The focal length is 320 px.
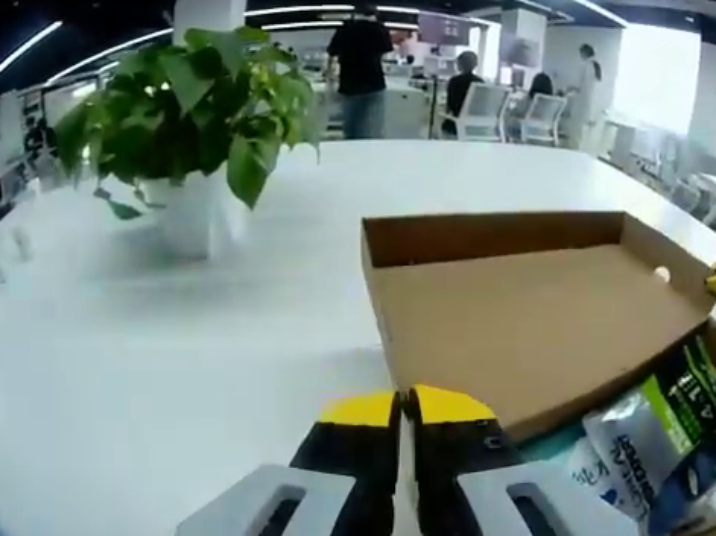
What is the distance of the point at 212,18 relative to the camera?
3513 millimetres

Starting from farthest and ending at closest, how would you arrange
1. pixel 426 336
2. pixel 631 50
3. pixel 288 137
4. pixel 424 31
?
pixel 631 50
pixel 424 31
pixel 288 137
pixel 426 336

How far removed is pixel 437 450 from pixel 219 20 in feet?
18.628

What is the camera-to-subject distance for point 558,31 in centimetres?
412.2

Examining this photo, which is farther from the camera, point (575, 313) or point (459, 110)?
point (459, 110)

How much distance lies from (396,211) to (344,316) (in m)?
0.247

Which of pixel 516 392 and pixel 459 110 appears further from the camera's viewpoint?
pixel 459 110

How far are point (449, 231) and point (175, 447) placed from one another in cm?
28.6

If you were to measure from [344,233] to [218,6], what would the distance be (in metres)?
5.438

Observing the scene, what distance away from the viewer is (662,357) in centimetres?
14.6

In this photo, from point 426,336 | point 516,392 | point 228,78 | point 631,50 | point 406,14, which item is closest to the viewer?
point 516,392

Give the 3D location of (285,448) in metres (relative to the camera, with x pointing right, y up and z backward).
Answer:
(-0.059, -0.136, -0.211)

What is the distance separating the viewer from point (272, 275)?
38.4 centimetres

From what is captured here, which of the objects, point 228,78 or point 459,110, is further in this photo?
point 459,110

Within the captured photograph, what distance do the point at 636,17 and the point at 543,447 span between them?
6217 millimetres

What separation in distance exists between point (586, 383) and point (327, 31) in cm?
687.9

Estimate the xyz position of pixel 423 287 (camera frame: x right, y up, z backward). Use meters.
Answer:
(0.046, -0.014, -0.225)

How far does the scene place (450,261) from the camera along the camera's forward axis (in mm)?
248

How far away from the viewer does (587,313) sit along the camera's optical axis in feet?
0.621

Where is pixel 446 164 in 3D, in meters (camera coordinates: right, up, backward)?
(0.208, 0.248, -0.723)

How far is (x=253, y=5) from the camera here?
4346 millimetres

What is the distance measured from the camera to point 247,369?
272mm

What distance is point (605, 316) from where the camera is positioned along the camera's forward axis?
0.183m
